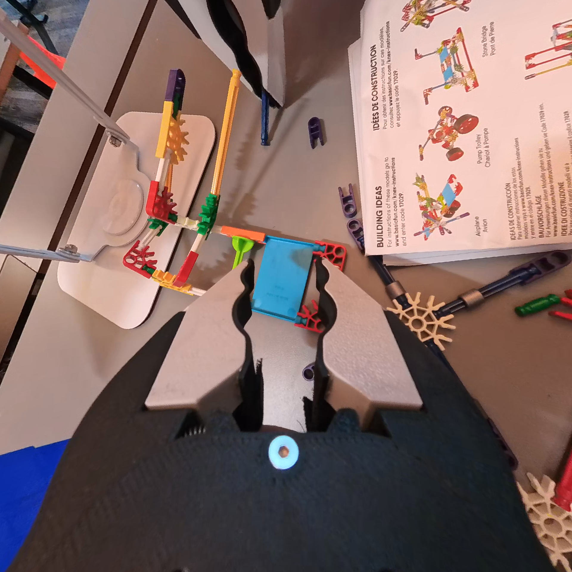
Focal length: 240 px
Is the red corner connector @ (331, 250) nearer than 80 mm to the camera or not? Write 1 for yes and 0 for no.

0

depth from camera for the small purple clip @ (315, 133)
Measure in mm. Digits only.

190

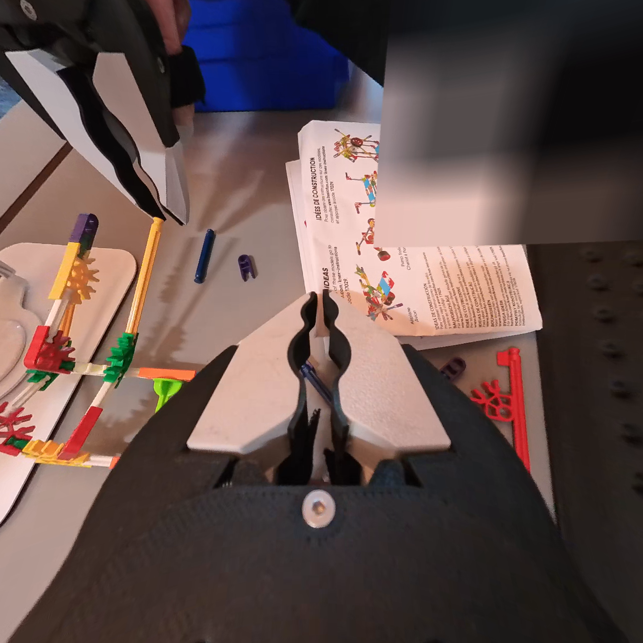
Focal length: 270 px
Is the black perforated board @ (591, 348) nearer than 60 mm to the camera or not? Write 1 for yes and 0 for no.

0

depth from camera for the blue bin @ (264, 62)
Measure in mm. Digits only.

273

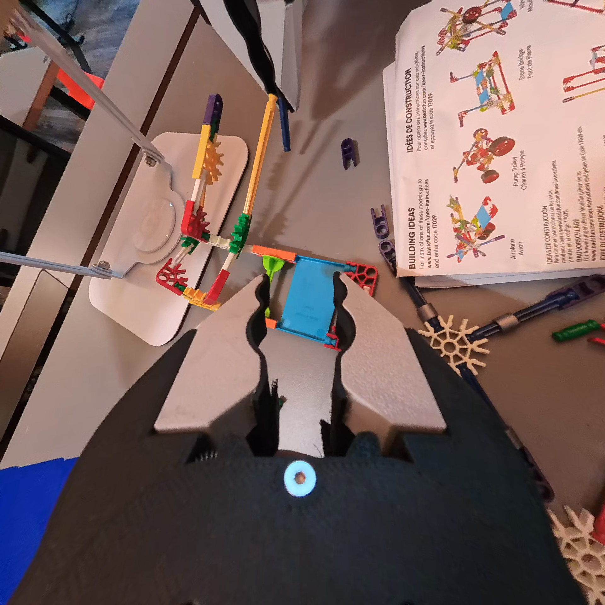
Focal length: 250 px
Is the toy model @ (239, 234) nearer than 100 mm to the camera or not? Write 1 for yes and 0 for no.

0

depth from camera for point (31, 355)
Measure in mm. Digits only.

343

